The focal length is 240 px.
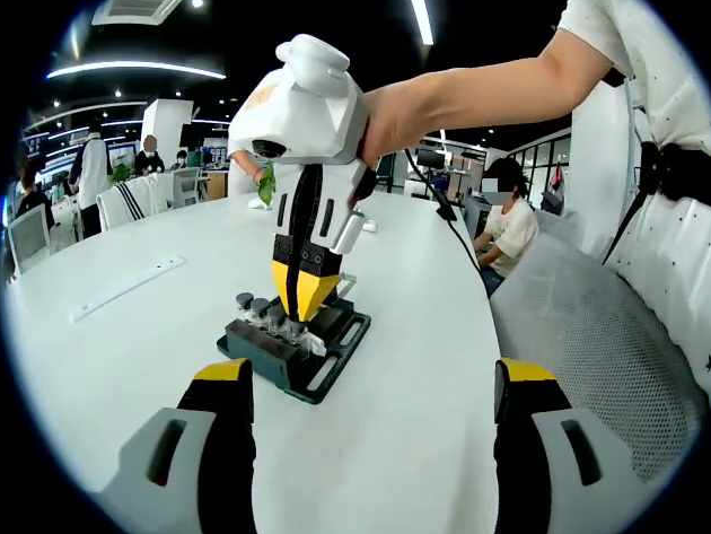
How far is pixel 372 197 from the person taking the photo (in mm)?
1441

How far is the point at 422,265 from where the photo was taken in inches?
20.31

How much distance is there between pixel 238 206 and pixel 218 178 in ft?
12.096

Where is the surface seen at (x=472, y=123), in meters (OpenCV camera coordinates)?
(0.101, -0.126, 0.164)

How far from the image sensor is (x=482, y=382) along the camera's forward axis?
0.217 metres

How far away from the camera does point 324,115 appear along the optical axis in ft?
0.375

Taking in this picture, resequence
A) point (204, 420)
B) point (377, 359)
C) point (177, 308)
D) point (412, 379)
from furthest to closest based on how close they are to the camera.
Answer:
point (177, 308) > point (377, 359) > point (412, 379) > point (204, 420)

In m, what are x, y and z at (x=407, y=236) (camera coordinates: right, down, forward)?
(0.164, -0.096, 0.732)

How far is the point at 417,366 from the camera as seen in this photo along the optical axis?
242 mm

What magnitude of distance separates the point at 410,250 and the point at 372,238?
0.113m

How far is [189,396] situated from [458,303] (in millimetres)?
394

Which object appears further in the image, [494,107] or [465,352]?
[465,352]

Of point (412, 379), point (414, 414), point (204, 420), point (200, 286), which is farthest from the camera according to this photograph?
point (200, 286)

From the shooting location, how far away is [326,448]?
0.481 ft

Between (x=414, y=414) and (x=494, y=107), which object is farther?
(x=414, y=414)

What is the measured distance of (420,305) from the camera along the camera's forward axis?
36.2 cm

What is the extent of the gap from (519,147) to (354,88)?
236.45 inches

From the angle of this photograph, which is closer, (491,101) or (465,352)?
(491,101)

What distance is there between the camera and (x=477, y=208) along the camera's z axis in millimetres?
2359

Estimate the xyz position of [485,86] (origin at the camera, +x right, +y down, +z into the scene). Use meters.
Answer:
(0.105, -0.149, 0.132)

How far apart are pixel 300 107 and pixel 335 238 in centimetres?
8.7

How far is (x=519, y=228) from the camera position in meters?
0.928

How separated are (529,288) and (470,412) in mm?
228
